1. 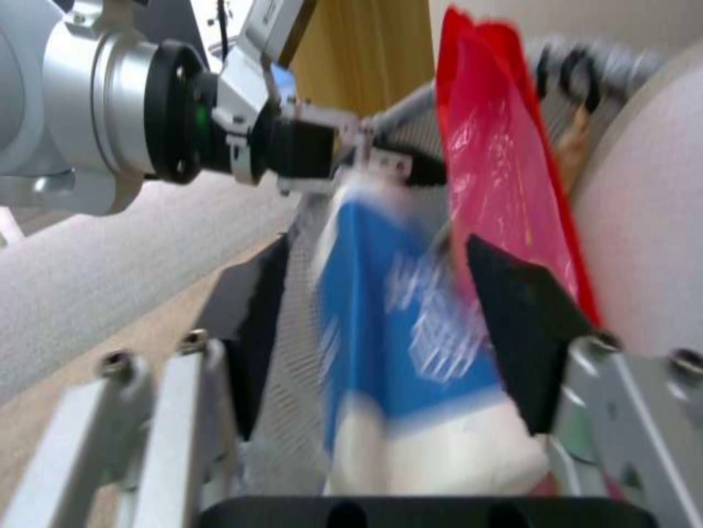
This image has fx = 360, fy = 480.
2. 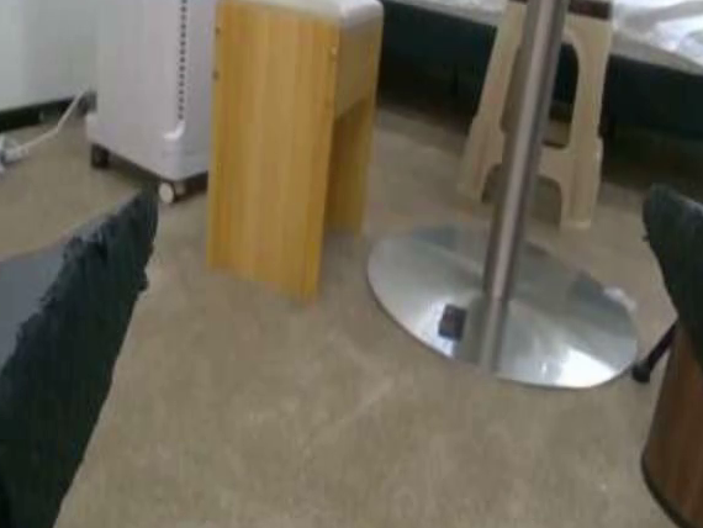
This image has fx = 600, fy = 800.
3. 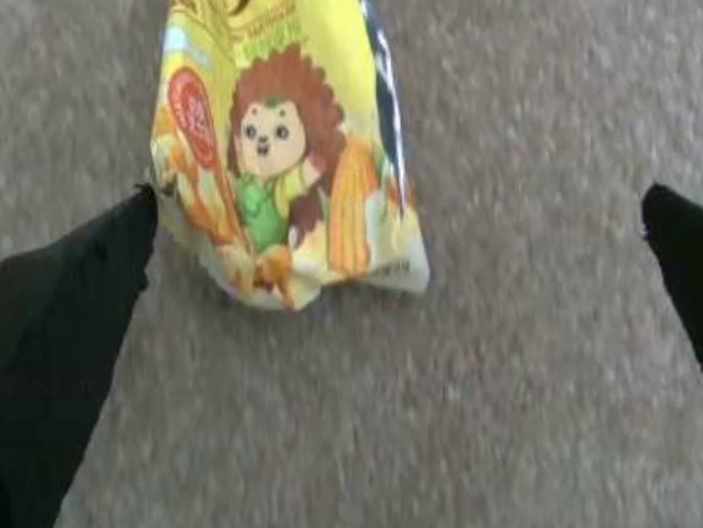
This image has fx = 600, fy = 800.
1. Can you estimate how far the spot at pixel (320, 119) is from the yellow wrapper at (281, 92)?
1.1 centimeters
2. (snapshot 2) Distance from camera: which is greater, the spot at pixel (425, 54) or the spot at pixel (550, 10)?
The spot at pixel (425, 54) is farther.
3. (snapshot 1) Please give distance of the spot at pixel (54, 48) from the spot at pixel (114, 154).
About 4.3 centimeters apart.
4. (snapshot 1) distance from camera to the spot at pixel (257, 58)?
It's about 18.9 centimeters away.
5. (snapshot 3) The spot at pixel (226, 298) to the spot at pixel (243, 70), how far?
Roughly 4.9 centimeters.
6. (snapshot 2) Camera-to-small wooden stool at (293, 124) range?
Somewhere near 108.3 centimeters.
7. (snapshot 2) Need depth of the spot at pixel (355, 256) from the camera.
Roughly 134.5 centimeters.
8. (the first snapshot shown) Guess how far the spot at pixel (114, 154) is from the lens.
Its depth is about 19.5 centimeters.
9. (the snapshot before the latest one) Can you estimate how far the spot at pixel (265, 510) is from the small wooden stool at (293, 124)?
52.7 centimeters or so.
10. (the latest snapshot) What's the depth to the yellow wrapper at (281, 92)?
Looks like 15.5 centimeters.
